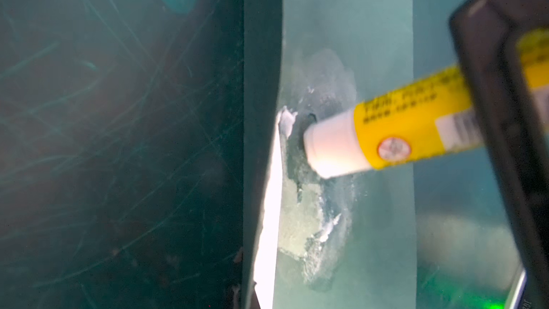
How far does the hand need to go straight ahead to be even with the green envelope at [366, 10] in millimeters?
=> 78 millimeters
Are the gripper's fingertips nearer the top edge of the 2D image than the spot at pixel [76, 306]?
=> yes
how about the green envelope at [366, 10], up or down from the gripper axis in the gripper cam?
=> up
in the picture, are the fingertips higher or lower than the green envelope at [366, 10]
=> lower
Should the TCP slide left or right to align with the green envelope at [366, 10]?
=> right
